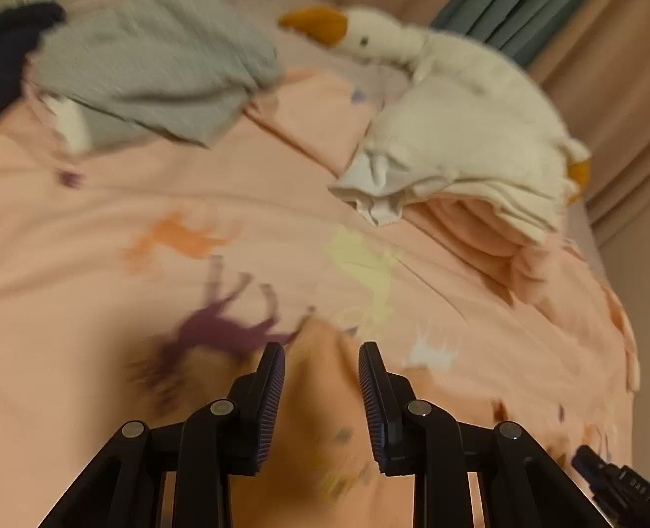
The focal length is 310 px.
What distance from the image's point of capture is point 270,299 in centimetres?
20.6

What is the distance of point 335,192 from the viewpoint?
11.62 inches

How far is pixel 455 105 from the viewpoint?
1.009ft

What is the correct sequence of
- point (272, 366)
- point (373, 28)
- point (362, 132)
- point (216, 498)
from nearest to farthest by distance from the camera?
point (216, 498)
point (272, 366)
point (362, 132)
point (373, 28)

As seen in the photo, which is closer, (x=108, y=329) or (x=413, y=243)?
(x=108, y=329)

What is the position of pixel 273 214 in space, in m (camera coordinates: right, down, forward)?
(-0.040, -0.039, 0.234)

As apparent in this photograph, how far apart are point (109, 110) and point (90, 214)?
0.105 meters

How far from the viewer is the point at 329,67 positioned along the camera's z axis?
0.327 metres

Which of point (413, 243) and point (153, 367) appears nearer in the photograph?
point (153, 367)

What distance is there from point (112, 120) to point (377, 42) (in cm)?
51.2

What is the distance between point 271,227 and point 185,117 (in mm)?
142

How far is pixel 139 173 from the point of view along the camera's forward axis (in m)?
0.204

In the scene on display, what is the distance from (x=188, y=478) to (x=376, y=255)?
0.228 metres

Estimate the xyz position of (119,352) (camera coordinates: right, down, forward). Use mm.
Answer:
(-116, 49, 139)

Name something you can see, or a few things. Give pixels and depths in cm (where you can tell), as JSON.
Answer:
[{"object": "peach duvet", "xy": [81, 281], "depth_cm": 14.4}, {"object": "plush goose", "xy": [437, 83], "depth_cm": 35.3}, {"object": "small peach garment", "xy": [323, 429]}]

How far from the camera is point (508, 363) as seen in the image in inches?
10.95

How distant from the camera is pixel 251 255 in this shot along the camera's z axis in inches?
8.45

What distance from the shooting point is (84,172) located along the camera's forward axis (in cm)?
17.8
